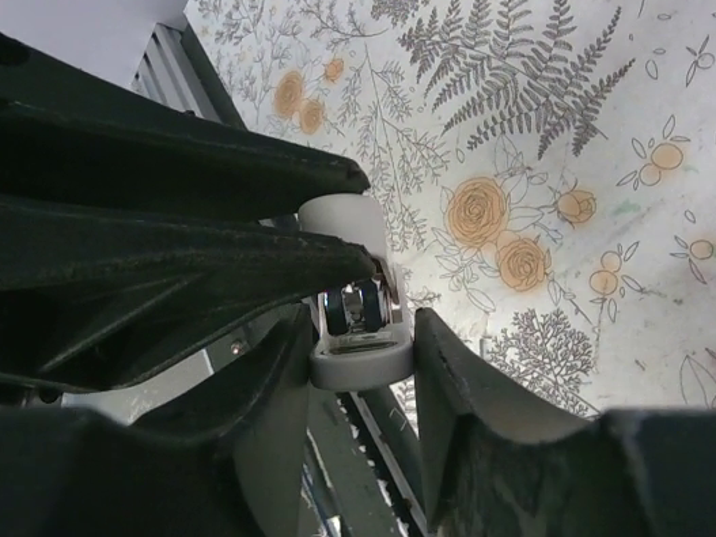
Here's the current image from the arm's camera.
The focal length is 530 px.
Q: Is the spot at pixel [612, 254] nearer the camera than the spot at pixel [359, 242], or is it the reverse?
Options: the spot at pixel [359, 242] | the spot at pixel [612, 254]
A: the spot at pixel [359, 242]
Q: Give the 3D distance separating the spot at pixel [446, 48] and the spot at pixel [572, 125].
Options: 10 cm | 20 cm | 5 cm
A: 10 cm
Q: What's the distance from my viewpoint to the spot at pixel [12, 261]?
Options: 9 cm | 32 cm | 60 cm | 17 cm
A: 9 cm
